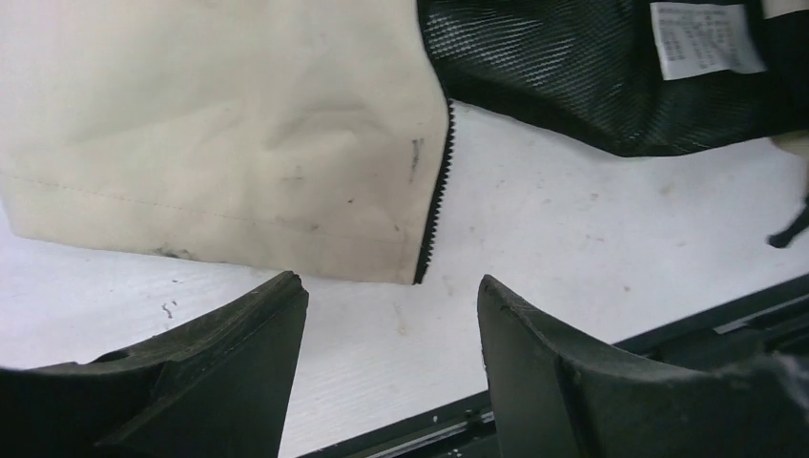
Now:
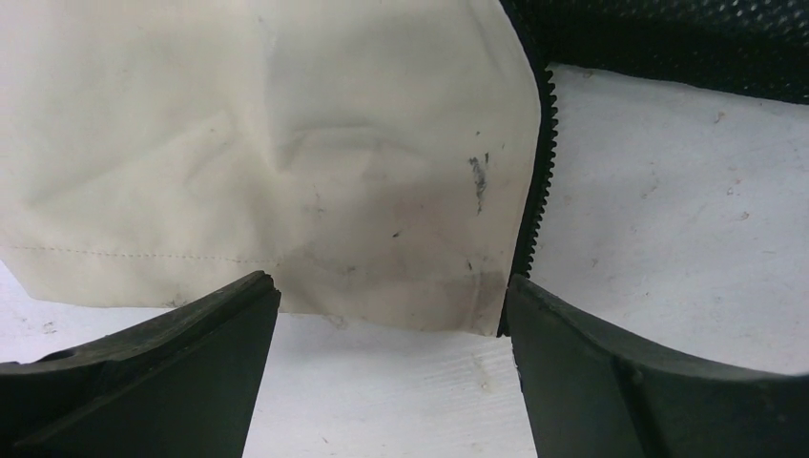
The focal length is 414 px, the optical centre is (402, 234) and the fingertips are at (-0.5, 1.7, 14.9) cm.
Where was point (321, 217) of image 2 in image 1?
[299, 183]
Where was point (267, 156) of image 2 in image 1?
[266, 134]
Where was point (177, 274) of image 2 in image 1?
[170, 224]
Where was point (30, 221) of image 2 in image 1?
[55, 159]
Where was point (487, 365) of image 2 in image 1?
[403, 311]
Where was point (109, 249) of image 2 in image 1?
[118, 193]
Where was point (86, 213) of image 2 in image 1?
[110, 159]
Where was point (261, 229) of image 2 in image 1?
[248, 192]
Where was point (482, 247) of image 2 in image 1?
[407, 213]
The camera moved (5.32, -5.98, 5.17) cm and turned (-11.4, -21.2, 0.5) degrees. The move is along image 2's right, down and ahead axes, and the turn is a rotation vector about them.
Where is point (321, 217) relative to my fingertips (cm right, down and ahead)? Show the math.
Match in image 1: (299, 183)
Lens distortion: small
Without the rotation = (299, 183) rotated by (11.4, 21.2, -0.5) degrees = (453, 98)
Disparity in x = 453 - 321 = 132 px
Pixels from centre = 453 - 402 = 51 px
Depth = (focal length * move right - pixels from centre * move ahead) / disparity = (414 * 5.32 - 51 * 5.17) / 132 = (2202.48 - 263.67) / 132 = 1938.81 / 132 = 14.7 cm
Right of the camera = (x - centre x) * depth / focal length = (321 - 402) * 14.7 / 414 = -2.9 cm
Down from the camera = (y - centre y) * depth / focal length = (217 - 234) * 14.7 / 414 = -0.6 cm
Offset = (right, down, depth) - fingertips = (-2.9, -0.6, 14.7) - (-0.5, 1.7, 14.9) = (-2.4, -2.3, -0.2) cm
If I closed now, would that point be between the fingertips? no
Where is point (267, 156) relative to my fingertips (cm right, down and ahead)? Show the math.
Match in image 1: (266, 134)
Lens distortion: small
Without the rotation = (266, 134) rotated by (11.4, 21.2, -0.5) degrees = (419, 49)
Disparity in x = 419 - 267 = 152 px
Pixels from centre = 419 - 402 = 17 px
Depth = (focal length * move right - pixels from centre * move ahead) / disparity = (414 * 5.32 - 17 * 5.17) / 152 = (2202.48 - 87.89) / 152 = 2114.59 / 152 = 13.9 cm
Right of the camera = (x - centre x) * depth / focal length = (267 - 402) * 13.9 / 414 = -4.5 cm
Down from the camera = (y - centre y) * depth / focal length = (156 - 234) * 13.9 / 414 = -2.6 cm
Offset = (right, down, depth) - fingertips = (-4.5, -2.6, 13.9) - (-0.5, 1.7, 14.9) = (-4.0, -4.3, -1.0) cm
If I closed now, would that point be between the fingertips? no
